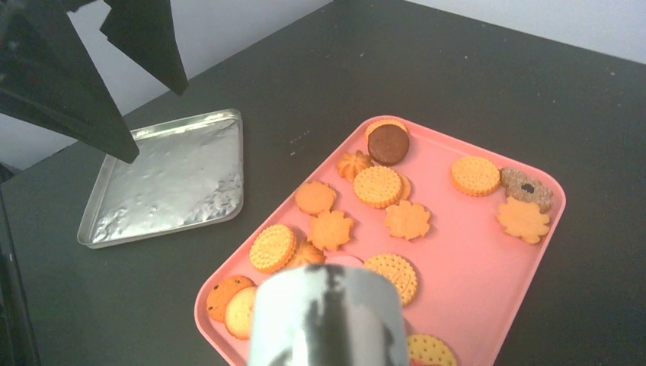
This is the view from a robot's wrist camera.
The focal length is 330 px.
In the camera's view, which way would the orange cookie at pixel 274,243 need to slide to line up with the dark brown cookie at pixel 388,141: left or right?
right
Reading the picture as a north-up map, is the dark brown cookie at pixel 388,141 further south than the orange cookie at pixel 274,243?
no
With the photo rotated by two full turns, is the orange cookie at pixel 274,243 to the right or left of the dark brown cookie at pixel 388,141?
left
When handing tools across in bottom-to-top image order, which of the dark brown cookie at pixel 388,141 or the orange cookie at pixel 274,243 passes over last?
the dark brown cookie
